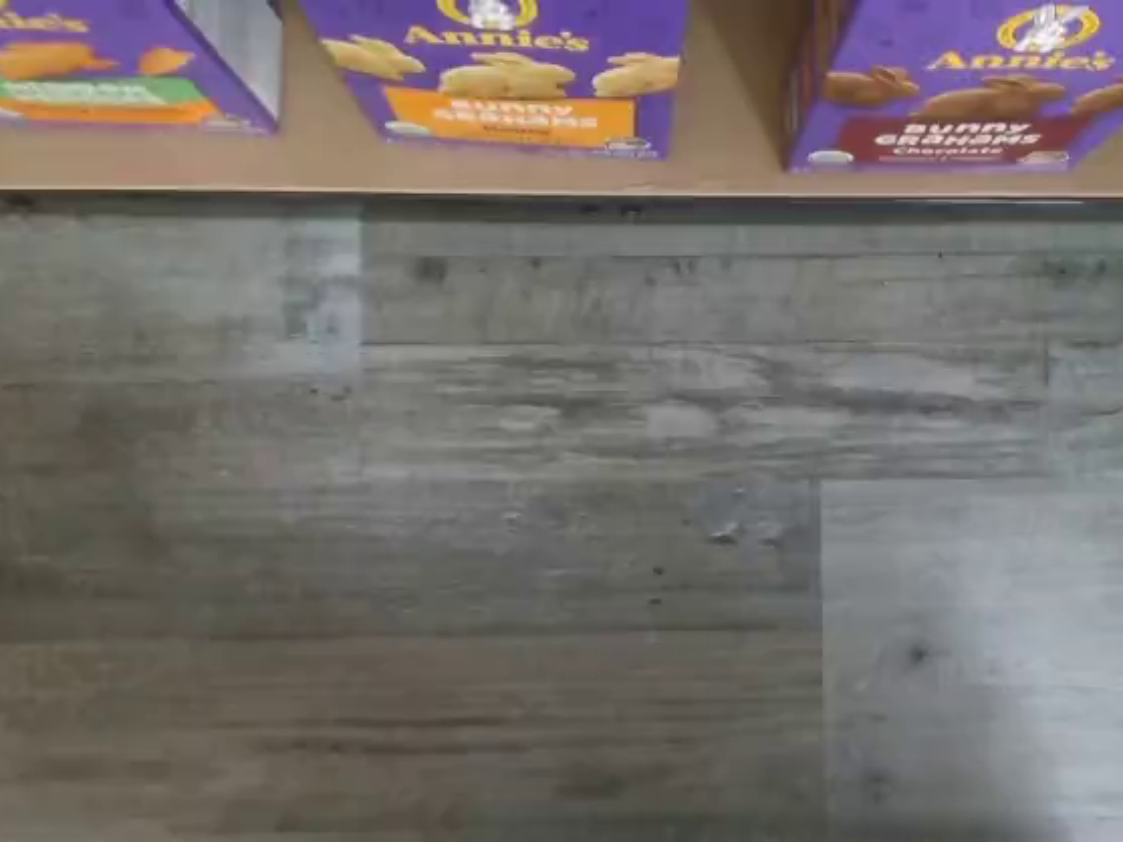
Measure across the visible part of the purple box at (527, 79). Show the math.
Real size ≈ 13.6 cm
Edge pixels: (345, 79), (676, 79)
Apparent size = 676 - 345 = 331 px
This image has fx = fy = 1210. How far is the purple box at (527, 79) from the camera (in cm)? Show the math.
Depth = focal length · real size / apparent size = 1210 · 13.6 / 331 = 49.7 cm
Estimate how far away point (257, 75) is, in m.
0.548
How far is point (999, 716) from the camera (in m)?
0.659
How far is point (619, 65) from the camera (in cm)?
47.1
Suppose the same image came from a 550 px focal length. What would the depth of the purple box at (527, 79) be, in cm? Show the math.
Depth = focal length · real size / apparent size = 550 · 13.6 / 331 = 22.6 cm
